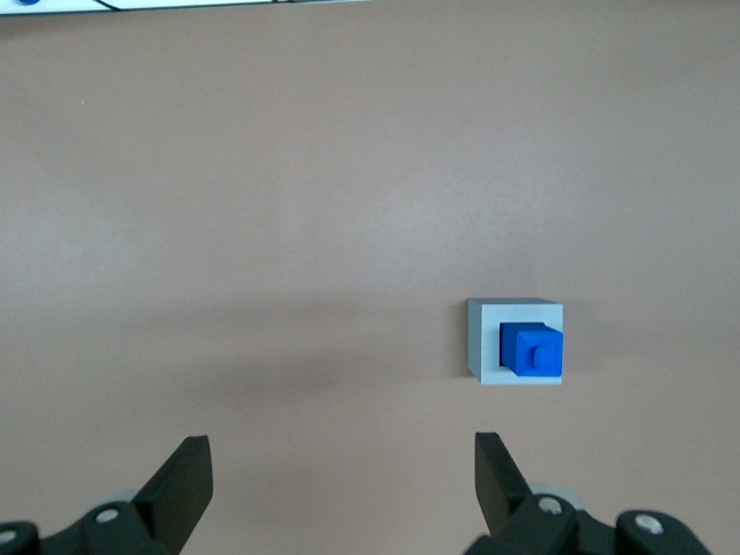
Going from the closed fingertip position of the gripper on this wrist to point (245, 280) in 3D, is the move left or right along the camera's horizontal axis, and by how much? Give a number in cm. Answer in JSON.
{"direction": "left", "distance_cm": 15.7}

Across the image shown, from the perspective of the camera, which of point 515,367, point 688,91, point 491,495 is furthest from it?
point 688,91

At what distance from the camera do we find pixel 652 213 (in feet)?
1.853

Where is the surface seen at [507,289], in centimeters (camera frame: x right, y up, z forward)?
(16.9, -1.5, 57.2)

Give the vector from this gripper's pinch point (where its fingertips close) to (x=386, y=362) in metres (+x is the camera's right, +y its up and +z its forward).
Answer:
(0.025, -0.056, 0.425)

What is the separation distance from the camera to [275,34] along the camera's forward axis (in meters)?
0.557

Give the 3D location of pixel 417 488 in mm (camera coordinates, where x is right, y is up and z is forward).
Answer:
(57, -279, 588)

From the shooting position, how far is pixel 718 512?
585 millimetres

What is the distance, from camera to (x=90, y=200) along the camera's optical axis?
57.2cm

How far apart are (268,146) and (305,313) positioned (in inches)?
8.63

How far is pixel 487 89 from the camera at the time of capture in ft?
1.831

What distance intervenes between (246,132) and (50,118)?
25.5cm

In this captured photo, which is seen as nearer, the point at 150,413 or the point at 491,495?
the point at 491,495

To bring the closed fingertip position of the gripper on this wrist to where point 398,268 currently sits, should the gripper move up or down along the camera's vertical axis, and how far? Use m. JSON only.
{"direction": "up", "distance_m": 0.065}

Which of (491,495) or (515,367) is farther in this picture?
(515,367)

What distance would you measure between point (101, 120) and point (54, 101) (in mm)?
64

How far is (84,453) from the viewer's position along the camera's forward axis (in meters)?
0.590

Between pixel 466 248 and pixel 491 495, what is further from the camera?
pixel 466 248

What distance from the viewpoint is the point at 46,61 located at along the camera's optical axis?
1.844 feet

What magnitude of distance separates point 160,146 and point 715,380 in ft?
2.561

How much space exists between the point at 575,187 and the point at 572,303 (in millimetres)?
148

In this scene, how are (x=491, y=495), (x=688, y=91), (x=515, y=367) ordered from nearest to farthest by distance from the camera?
(x=491, y=495), (x=515, y=367), (x=688, y=91)

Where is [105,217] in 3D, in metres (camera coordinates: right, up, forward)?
(-0.349, 0.078, 0.573)

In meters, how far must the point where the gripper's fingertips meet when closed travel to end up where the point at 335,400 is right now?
0.443

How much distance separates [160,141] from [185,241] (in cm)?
13.1

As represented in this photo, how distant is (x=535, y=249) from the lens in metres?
0.569

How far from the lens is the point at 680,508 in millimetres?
586
